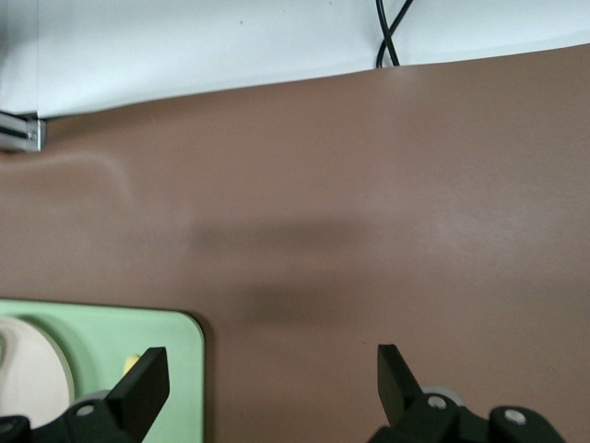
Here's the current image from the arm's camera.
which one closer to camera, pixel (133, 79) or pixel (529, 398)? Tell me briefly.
Pixel (529, 398), by the look of it.
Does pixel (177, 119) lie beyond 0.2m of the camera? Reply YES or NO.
YES
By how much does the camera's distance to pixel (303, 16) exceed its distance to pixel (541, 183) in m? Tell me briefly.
Pixel (303, 16) is 0.067m farther back.
